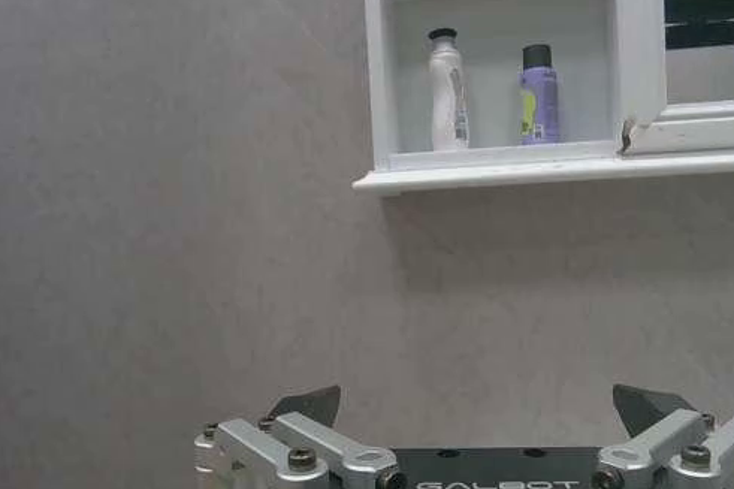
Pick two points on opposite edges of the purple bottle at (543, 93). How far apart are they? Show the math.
True span ≈ 3.4 cm
Endpoints: (521, 94), (558, 93)
Span in the image = √((558 − 521)² + (94 − 93)²) = 37 px
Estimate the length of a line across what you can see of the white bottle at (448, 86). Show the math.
True span ≈ 11.6 cm
Endpoints: (446, 27), (451, 150)
Span in the image = √((451 − 446)² + (150 − 27)²) = 123 px
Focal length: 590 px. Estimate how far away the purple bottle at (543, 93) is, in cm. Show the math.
Distance = focal length × true span / span in the image = 590 × 3.4 / 37 = 54.2 cm
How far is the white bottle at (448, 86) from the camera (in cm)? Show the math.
Distance = focal length × true span / span in the image = 590 × 11.6 / 123 = 55.6 cm
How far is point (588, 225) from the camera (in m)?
0.597
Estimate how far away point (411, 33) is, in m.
0.597
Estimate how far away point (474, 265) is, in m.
0.615
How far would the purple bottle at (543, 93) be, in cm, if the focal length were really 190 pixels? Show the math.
Distance = focal length × true span / span in the image = 190 × 3.4 / 37 = 17.5 cm
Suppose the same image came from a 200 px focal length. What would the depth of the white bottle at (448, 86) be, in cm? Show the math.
Distance = focal length × true span / span in the image = 200 × 11.6 / 123 = 18.9 cm
